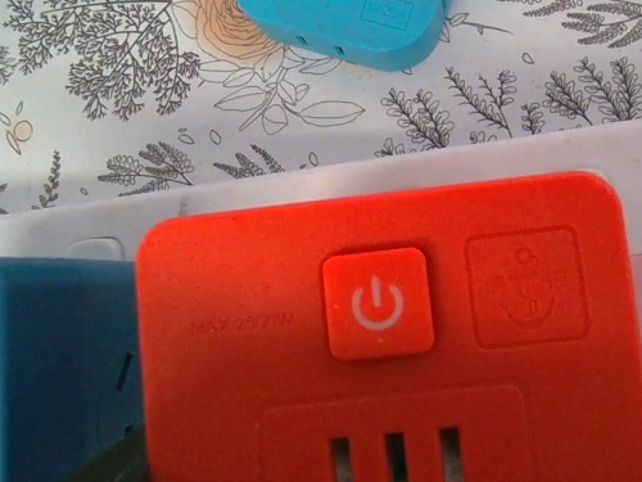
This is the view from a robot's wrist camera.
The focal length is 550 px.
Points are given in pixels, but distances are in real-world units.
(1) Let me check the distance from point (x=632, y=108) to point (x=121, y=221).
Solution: ~0.148 metres
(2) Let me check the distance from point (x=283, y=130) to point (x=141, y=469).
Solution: ~0.123 metres
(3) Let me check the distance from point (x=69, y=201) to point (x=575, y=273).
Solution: ~0.179 metres
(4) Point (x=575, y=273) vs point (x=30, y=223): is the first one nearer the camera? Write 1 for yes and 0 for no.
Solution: 1
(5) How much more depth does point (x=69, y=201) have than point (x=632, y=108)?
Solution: ~0.051 metres
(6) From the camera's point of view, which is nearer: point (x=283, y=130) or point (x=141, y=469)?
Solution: point (x=141, y=469)
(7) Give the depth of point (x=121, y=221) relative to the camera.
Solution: ~0.159 metres
